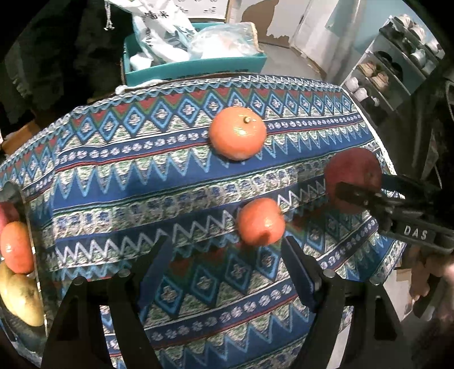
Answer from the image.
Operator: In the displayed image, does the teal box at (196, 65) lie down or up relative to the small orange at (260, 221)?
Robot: up
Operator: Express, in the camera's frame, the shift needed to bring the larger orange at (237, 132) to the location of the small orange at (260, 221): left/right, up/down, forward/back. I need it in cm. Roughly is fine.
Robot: right 2 cm; down 8 cm; back 2 cm
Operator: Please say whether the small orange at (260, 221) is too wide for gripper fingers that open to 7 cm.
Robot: no
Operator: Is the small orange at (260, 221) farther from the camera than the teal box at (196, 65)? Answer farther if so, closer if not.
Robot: closer
